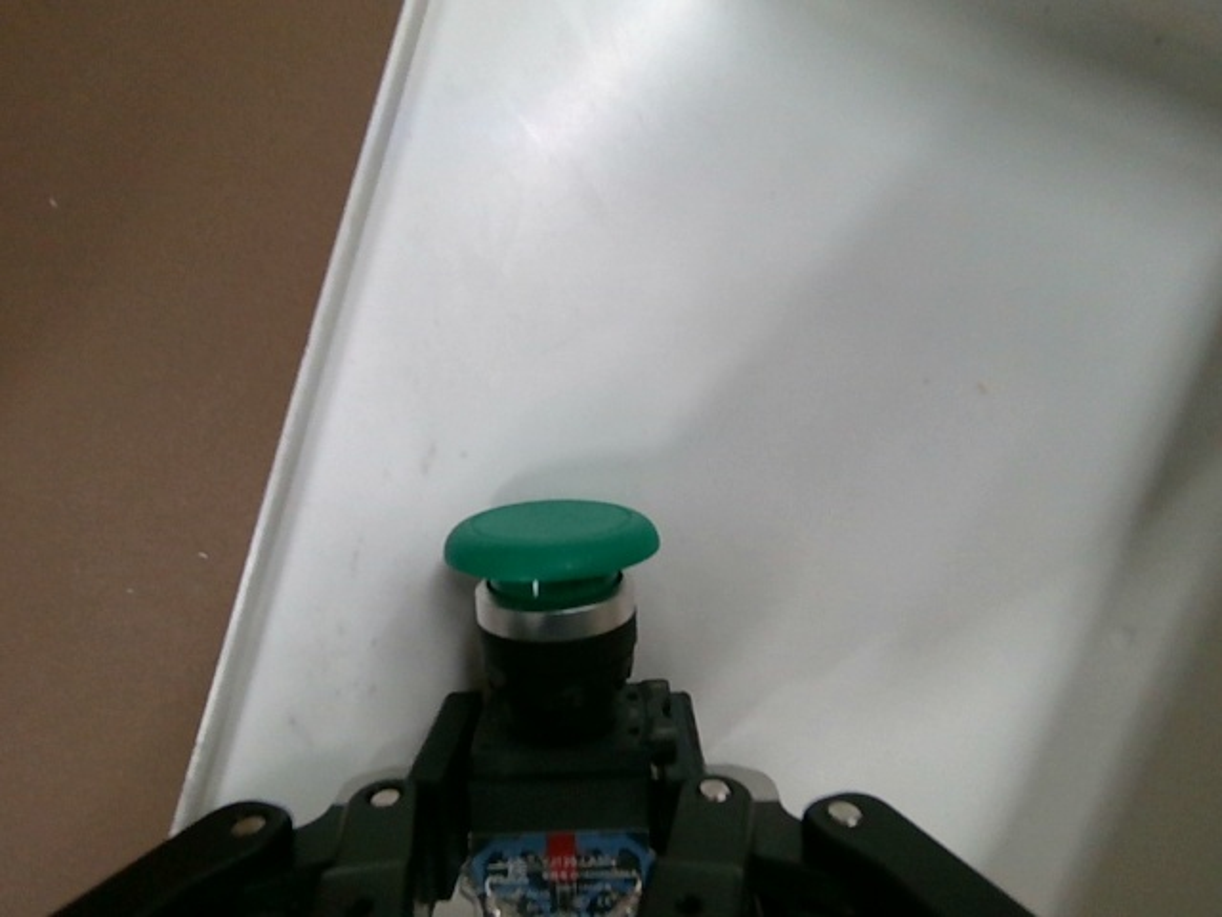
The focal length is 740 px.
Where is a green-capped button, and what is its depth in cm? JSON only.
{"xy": [545, 545], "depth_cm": 12.6}
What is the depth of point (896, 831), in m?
0.10
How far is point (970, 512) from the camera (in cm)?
16.9
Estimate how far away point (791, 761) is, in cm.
17.4
